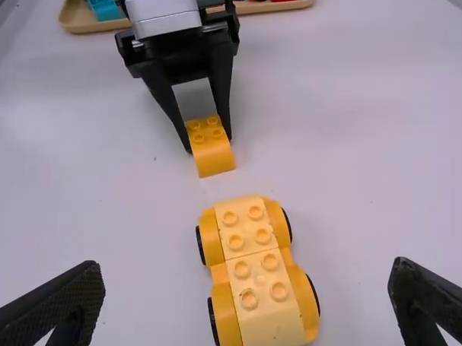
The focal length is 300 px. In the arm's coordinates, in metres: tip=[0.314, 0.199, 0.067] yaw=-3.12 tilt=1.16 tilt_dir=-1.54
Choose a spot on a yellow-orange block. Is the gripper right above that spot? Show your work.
Yellow-orange block: pixel (208, 140)
Going straight down, the gripper lands at: (247, 325)
Error right in the image: about -0.031 m
Error up in the image: about 0.145 m
Image right, in the arm's axes = (cos(yaw), sin(yaw)) = (cos(-3.12), sin(-3.12)) = (-1.000, -0.022)
Image up, in the arm's axes = (-sin(yaw), cos(yaw)) = (0.022, -1.000)
Move = error right * image right + error up * image up = -0.031 * (-1.000, -0.022) + 0.145 * (0.022, -1.000) = (0.034, -0.144) m
Target = tip + move = (0.314, 0.199) + (0.034, -0.144) = (0.348, 0.055) m
Distance to move = sqrt(0.034^2 + (-0.144)^2) = 0.148 m
Lined up (within 0.02 m)? 0.148 >= 0.02, so no
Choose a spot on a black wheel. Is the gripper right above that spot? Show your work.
Black wheel: pixel (208, 300)
Going straight down, the gripper lands at: (247, 325)
Error right in the image: about -0.022 m
Error up in the image: about 0.016 m
Image right, in the arm's axes = (cos(yaw), sin(yaw)) = (cos(-3.12), sin(-3.12)) = (-1.000, -0.022)
Image up, in the arm's axes = (-sin(yaw), cos(yaw)) = (0.022, -1.000)
Move = error right * image right + error up * image up = -0.022 * (-1.000, -0.022) + 0.016 * (0.022, -1.000) = (0.022, -0.016) m
Target = tip + move = (0.314, 0.199) + (0.022, -0.016) = (0.336, 0.183) m
Distance to move = sqrt(0.022^2 + (-0.016)^2) = 0.027 m
Lined up (within 0.02 m)? 0.027 >= 0.02, so no
